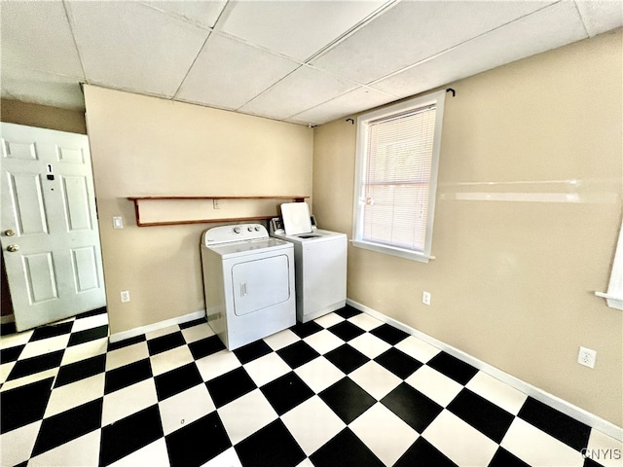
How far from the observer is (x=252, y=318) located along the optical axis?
2.21 meters

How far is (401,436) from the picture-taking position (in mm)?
1396

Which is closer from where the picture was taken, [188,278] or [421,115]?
[421,115]

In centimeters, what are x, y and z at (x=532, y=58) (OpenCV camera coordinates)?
(137, -108, 151)

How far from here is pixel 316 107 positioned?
2449 millimetres

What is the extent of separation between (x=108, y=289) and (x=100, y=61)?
1763 mm

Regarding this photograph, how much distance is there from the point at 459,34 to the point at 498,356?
2117mm

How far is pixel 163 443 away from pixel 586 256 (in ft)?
8.57

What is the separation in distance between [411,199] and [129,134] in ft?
8.41

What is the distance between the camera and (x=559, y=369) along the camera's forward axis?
1.56 meters

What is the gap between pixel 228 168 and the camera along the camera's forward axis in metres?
2.63

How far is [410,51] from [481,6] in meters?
0.40

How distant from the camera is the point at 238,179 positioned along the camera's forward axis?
8.89ft

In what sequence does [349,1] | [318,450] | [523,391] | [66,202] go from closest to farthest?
[349,1]
[318,450]
[523,391]
[66,202]

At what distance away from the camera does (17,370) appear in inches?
73.8

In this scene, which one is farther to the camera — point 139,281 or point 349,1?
point 139,281

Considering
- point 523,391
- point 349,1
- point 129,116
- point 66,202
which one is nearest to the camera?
point 349,1

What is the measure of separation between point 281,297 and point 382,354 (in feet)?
3.37

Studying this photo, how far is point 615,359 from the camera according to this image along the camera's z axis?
1368 mm

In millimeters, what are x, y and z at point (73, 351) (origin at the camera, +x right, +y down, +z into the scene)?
(-2049, 1018, 2107)

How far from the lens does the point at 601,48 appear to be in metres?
1.30

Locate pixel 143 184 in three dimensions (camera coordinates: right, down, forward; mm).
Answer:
(-1518, -444, 2213)

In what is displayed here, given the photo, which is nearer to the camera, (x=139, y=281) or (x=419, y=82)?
(x=419, y=82)
